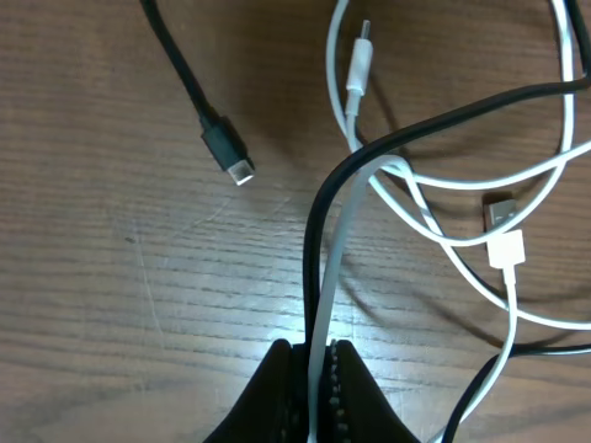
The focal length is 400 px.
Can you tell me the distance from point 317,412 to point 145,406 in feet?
0.44

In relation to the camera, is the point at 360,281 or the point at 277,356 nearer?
the point at 277,356

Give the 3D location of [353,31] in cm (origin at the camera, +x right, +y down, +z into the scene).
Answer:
(2.1, -6.8, 14.1)

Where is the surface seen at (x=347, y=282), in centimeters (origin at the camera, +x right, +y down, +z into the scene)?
(2.2, 2.5, 16.6)

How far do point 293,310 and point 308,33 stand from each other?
0.356 feet

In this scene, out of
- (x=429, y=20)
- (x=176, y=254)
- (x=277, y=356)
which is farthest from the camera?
(x=176, y=254)

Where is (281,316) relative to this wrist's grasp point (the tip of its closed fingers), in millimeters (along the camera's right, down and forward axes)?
(-10, 7, 76)

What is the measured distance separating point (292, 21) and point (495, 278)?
13.1 centimetres

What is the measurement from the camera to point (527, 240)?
6.33 inches

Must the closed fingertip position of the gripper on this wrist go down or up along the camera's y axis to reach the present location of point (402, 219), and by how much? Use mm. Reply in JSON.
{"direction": "up", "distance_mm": 35}

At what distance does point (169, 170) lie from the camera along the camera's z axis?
0.510ft

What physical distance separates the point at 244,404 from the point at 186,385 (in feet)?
0.43

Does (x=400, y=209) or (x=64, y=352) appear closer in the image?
(x=400, y=209)

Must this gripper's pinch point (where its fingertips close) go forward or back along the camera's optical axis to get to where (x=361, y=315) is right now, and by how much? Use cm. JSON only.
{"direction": "forward", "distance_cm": 7.5}

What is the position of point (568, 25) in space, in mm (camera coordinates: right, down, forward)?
(99, -71, 139)

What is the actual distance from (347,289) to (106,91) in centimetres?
12.0

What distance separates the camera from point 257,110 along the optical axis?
0.15 meters

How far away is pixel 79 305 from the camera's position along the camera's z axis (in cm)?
17.1

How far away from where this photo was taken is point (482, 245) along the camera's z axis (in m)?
0.16

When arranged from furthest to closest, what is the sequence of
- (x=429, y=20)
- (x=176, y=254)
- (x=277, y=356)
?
(x=176, y=254) → (x=429, y=20) → (x=277, y=356)

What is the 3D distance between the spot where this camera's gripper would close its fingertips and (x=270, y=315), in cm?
7.7

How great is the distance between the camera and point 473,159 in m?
0.15

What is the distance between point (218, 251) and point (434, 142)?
0.312 feet

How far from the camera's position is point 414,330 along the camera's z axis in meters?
0.17

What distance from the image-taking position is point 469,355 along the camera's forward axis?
0.17 meters

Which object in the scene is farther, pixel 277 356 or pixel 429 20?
pixel 429 20

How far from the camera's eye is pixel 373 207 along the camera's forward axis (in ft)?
0.52
